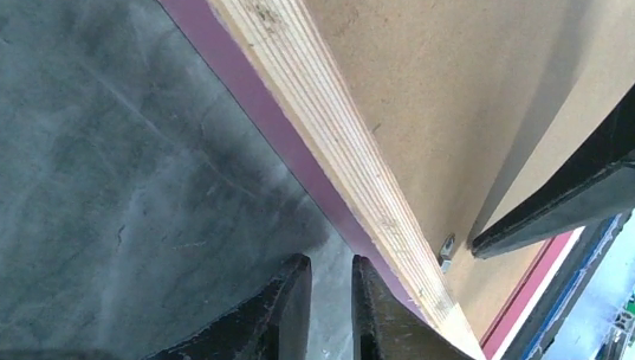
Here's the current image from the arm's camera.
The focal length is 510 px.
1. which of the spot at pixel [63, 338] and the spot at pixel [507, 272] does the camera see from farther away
The spot at pixel [507, 272] sits farther back.
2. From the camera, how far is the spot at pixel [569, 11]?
Around 193 mm.
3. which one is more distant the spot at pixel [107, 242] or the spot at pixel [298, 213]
The spot at pixel [298, 213] is the farther one.
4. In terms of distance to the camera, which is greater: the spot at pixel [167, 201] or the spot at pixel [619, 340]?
I'd go with the spot at pixel [619, 340].
